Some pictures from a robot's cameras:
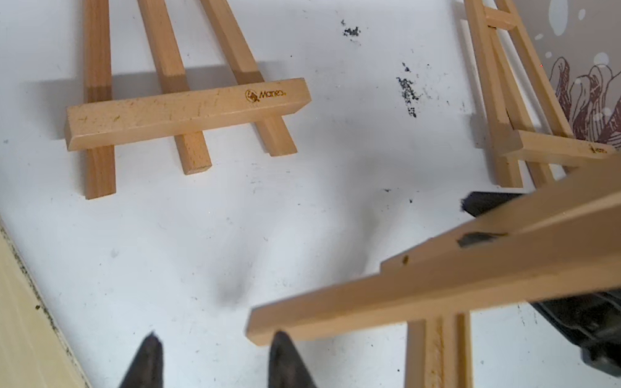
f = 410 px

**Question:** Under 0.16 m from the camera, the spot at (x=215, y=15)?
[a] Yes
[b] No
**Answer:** b

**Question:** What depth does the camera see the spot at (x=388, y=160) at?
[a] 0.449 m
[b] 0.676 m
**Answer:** a

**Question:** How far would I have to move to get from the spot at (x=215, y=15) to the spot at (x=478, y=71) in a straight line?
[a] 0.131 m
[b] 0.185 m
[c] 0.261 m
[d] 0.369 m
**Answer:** d

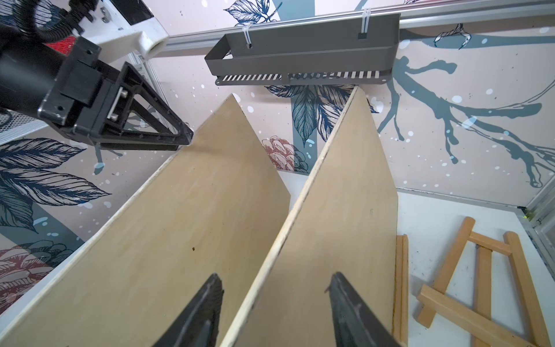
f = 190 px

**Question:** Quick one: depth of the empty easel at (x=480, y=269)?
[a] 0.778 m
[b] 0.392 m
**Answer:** b

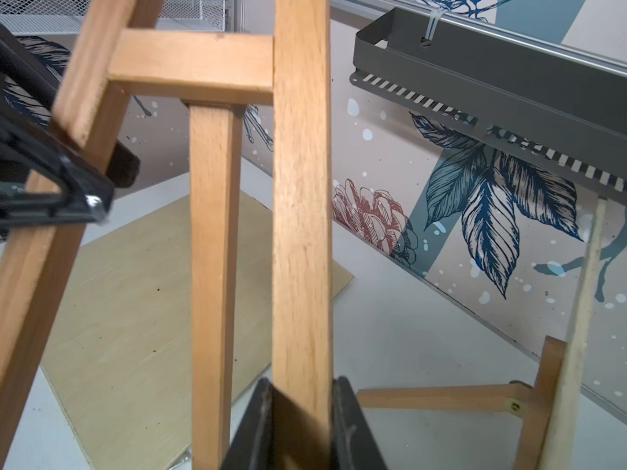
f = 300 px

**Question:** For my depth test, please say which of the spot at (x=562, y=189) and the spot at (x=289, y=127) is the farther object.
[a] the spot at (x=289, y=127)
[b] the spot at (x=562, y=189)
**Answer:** b

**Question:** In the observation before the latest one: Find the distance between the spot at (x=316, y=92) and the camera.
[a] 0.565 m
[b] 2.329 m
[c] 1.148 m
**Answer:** a

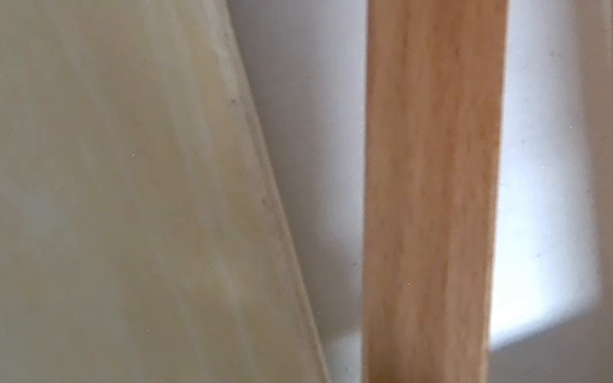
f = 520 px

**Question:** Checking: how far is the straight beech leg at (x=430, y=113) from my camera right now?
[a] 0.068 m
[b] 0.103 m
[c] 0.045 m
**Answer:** a

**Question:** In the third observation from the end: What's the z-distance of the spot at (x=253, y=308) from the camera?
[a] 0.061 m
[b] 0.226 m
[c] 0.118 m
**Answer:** c

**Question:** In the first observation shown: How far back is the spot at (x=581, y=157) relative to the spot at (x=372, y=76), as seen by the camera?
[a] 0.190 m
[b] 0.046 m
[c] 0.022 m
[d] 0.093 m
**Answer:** d

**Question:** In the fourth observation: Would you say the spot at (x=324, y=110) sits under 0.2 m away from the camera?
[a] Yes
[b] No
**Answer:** a

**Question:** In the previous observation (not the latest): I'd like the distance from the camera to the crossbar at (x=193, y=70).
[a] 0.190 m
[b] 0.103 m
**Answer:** b

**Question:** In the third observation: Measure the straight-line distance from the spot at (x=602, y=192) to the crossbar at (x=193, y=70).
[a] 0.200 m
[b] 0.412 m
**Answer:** b

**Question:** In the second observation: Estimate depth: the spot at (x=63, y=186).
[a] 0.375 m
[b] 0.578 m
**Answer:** b

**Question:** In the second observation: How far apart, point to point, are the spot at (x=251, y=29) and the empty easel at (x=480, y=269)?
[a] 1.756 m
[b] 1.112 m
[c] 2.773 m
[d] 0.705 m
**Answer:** d

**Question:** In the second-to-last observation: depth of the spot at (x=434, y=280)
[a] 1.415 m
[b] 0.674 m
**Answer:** b

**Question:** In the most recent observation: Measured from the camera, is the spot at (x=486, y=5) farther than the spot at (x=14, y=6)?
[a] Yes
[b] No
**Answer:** b

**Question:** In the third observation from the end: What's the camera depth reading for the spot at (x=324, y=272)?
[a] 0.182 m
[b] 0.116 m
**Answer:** a

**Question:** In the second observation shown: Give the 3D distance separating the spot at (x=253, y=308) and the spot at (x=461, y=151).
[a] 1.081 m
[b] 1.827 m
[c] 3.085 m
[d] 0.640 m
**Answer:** d

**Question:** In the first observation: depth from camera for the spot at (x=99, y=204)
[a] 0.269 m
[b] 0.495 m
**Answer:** a

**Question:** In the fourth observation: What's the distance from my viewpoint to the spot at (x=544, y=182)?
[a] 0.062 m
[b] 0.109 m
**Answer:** b

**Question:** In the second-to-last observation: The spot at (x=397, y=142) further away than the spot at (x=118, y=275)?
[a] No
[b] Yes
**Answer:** b

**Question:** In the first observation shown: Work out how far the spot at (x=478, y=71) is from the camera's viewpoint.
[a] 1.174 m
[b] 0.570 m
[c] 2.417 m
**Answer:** b

